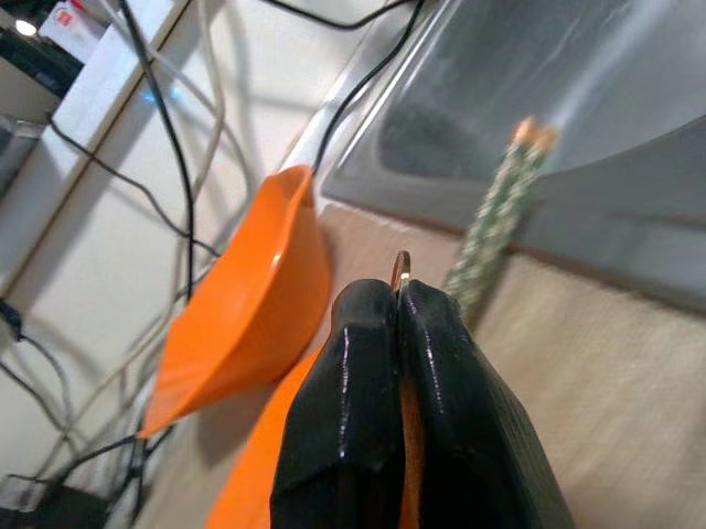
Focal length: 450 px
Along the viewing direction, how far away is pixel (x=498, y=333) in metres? 0.139 metres
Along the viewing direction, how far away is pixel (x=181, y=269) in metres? 0.483 metres
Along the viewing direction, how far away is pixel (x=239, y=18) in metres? 0.460 metres
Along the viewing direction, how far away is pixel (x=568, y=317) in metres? 0.121 metres
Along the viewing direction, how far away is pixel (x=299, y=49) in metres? 0.487 metres
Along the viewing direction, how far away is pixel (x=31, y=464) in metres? 0.488 metres
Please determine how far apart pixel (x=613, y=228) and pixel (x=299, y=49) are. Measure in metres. 0.450 metres
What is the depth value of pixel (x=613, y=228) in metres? 0.123 metres
